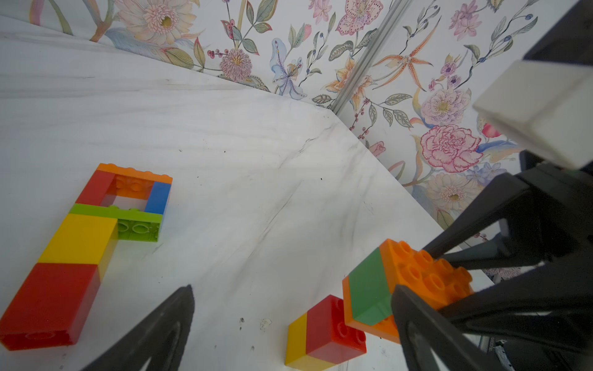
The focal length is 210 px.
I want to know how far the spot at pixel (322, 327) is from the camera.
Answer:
16.6 cm.
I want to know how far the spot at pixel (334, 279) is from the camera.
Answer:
28.2 cm.
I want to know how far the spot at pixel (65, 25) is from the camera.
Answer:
37.7 cm.
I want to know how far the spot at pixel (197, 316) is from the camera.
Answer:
18.3 cm.
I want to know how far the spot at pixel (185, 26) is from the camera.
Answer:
46.8 cm.
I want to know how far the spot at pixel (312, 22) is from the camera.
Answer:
61.1 cm.
